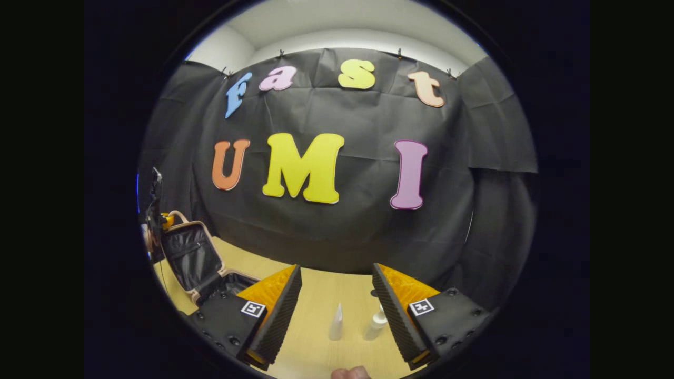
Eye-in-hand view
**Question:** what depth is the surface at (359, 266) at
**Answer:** approx. 30 inches

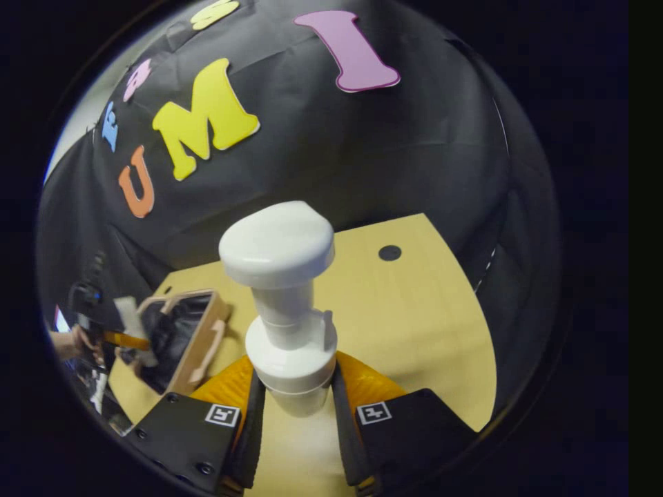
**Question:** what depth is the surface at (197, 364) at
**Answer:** approx. 12 inches

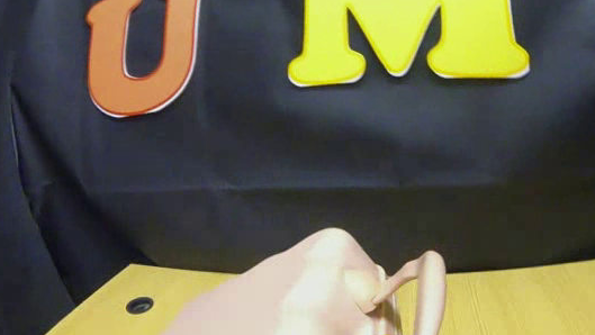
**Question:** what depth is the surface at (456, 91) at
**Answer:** approx. 16 inches

